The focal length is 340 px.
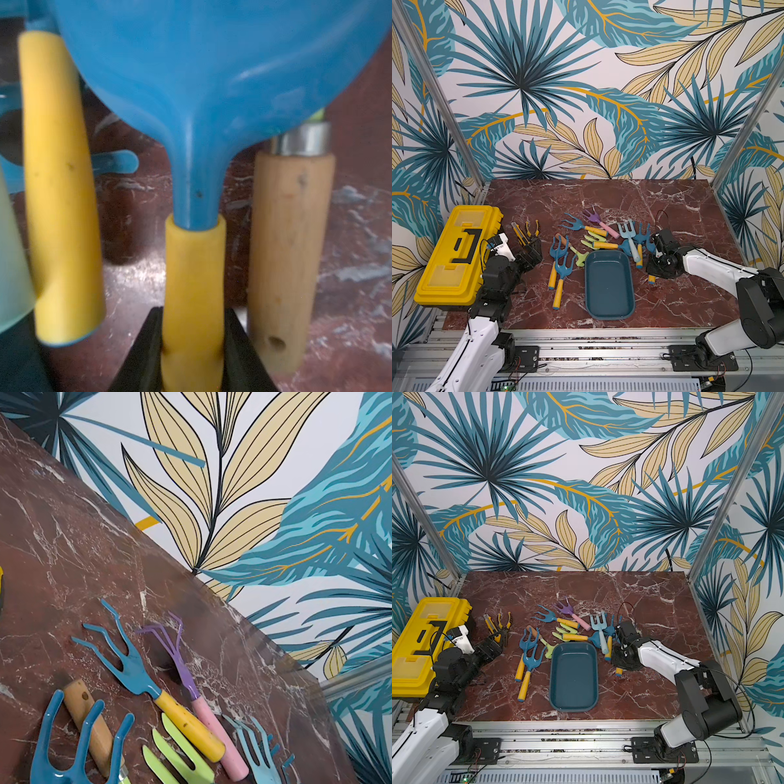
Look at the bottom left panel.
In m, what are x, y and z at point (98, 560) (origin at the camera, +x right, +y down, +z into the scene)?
(-0.132, -0.034, 0.440)

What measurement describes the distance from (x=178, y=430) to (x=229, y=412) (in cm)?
7.1

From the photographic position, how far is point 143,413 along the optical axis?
48.2 cm

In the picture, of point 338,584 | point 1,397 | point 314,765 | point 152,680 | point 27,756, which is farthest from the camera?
point 338,584

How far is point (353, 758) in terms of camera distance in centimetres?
88.7

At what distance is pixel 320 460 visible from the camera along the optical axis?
0.586 metres

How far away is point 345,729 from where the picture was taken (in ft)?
3.060

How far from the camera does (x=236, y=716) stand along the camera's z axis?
0.523 m

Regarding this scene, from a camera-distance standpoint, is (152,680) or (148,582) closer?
(152,680)

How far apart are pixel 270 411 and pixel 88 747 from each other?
1.552ft

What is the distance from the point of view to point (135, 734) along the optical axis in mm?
332

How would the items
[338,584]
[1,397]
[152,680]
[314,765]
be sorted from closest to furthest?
1. [152,680]
2. [1,397]
3. [314,765]
4. [338,584]

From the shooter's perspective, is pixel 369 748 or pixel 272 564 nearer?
pixel 272 564

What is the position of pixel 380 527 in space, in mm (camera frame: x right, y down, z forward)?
(305, -95, 692)

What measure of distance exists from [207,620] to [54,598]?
33.0cm

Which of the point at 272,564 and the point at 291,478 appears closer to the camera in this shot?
the point at 291,478

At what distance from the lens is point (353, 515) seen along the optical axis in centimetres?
66.3

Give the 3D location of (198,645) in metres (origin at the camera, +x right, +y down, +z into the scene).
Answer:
(-0.001, 0.086, 0.541)

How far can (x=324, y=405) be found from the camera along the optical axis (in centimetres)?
53.5

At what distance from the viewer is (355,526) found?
0.679 meters

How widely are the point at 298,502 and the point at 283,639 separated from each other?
1.106 ft

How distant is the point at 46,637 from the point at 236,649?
1.363ft

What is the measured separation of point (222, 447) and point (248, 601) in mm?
316
